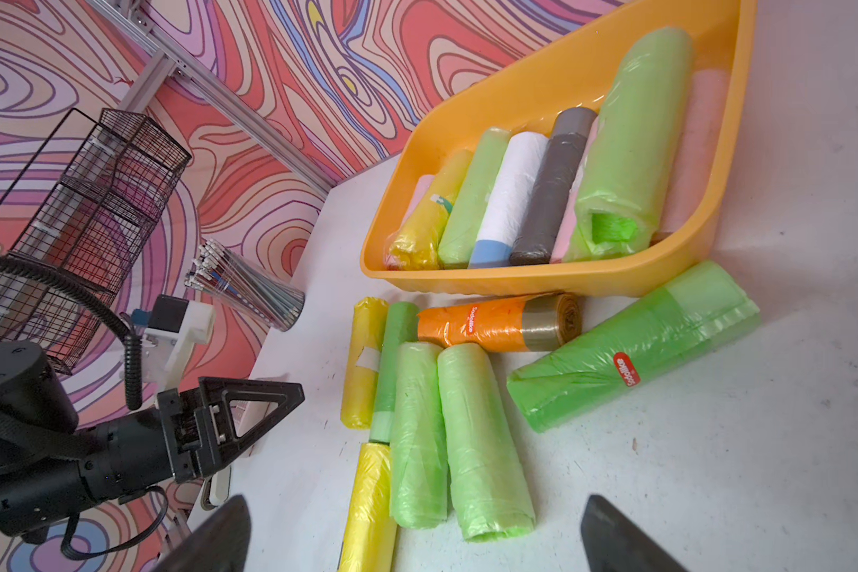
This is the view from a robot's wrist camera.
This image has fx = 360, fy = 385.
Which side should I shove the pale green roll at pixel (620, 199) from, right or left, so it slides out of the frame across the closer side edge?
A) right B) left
B
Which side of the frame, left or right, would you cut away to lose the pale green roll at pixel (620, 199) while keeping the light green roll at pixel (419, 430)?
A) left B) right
B
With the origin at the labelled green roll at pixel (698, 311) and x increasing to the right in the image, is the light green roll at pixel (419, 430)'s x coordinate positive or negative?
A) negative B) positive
A
